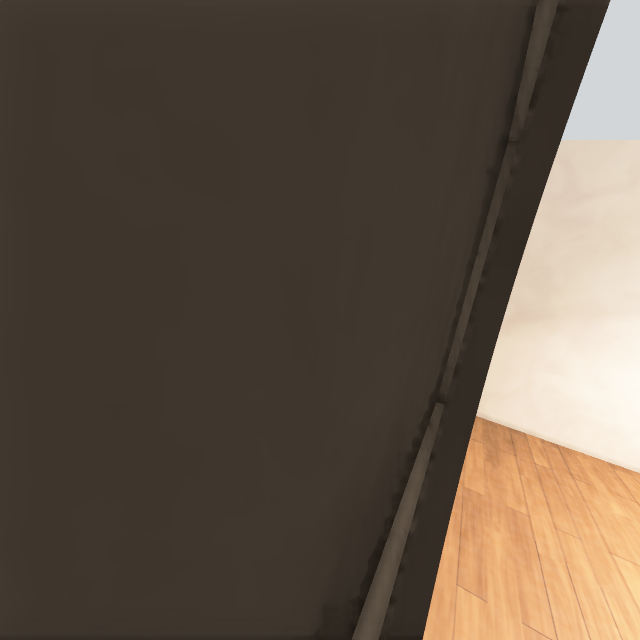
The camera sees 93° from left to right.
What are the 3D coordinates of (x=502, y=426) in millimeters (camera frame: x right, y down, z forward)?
(1719, 1003, 2828)

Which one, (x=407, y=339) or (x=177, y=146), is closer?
(x=177, y=146)

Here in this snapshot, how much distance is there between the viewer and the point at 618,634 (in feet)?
3.909

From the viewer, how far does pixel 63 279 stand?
0.065 metres

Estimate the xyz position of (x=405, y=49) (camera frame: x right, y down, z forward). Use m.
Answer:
(0.055, -0.175, 0.195)

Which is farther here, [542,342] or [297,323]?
[542,342]

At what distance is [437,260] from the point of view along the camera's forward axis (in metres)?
0.570

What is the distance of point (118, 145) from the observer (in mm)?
68

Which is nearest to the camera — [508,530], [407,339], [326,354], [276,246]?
[276,246]

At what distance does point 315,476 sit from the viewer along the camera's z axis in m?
0.249

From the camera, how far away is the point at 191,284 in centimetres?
9.4

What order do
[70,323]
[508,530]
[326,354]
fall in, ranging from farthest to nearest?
[508,530], [326,354], [70,323]

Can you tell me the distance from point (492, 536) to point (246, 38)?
210.4 cm

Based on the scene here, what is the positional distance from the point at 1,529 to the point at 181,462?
0.157ft

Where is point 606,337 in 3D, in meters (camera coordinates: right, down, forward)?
(2.333, 0.143, 2.446)

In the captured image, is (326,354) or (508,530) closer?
(326,354)

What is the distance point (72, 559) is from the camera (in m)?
0.082

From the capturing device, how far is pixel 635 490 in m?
2.185

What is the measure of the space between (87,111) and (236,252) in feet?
0.174

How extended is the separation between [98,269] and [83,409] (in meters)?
0.035

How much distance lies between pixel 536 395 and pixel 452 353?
0.775m

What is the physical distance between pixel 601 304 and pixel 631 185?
917 millimetres

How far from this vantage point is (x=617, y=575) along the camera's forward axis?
4.777 ft
